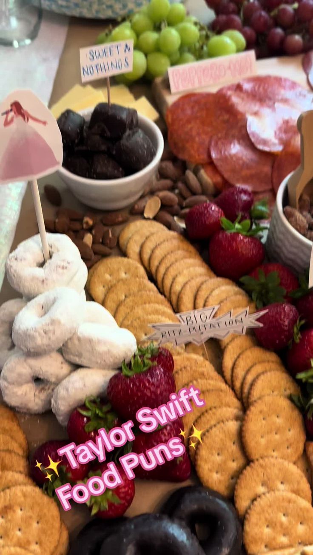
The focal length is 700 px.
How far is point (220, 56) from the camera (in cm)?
73.6
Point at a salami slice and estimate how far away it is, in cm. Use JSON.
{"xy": [198, 124], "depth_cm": 68.8}
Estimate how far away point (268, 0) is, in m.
0.785
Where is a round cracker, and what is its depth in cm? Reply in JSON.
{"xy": [220, 457], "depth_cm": 48.4}
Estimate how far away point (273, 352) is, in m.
0.538
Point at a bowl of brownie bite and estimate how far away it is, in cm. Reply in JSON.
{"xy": [108, 154], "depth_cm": 59.0}
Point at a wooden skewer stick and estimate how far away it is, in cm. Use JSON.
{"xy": [39, 219], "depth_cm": 46.7}
